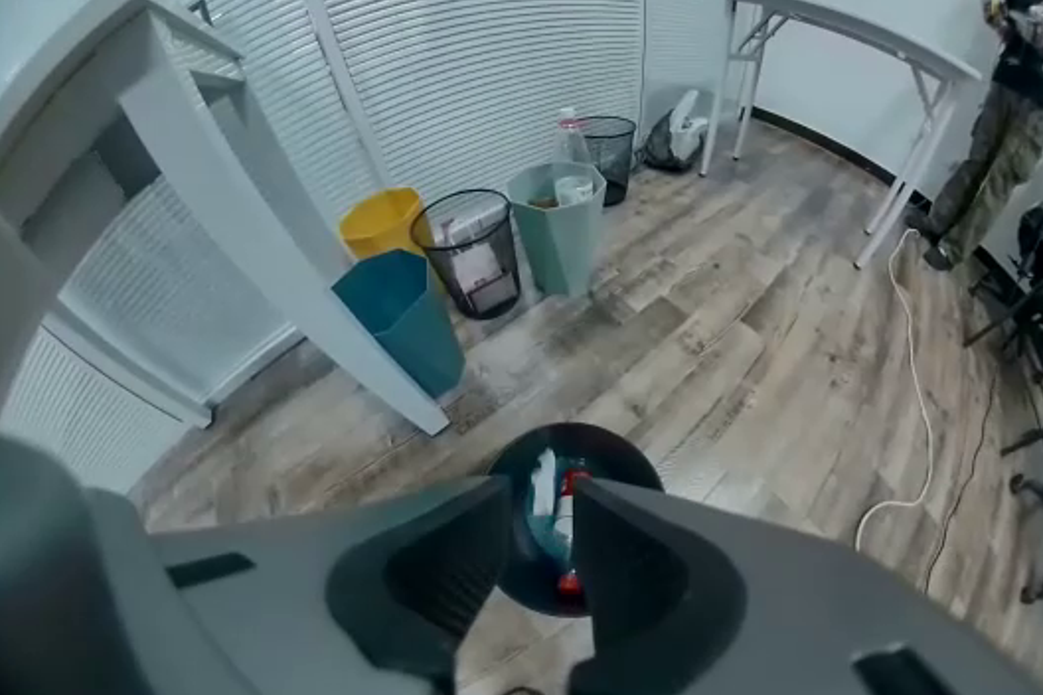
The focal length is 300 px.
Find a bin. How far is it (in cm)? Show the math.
Location: (560, 237)
Opposite edges: (517, 224), (600, 231)
Size in pixels = √((600 - 517)² + (231 - 224)²) = 83 px
Real size ≈ 18.1 cm
Distance from the camera = focal length · real size / size in pixels = 300 · 18.1 / 83 = 65.4 cm
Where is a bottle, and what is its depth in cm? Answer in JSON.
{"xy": [569, 143], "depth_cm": 58.3}
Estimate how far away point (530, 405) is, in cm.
61.8
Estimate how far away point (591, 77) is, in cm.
85.0
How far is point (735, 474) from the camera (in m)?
0.489
